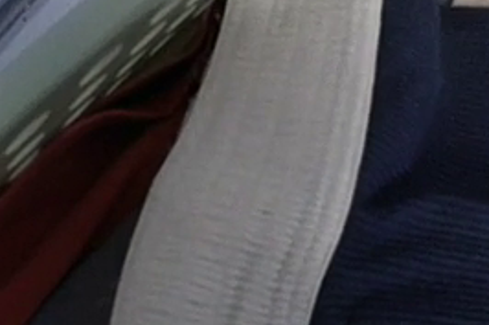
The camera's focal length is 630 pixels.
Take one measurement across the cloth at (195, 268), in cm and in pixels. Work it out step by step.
Actual span ≈ 3.2 cm
Opposite edges: (129, 253), (315, 295)
Span in pixels = √((315 - 129)² + (295 - 253)²) = 191 px
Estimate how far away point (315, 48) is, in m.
0.123
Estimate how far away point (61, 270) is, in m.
0.114
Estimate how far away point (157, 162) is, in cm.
12.2
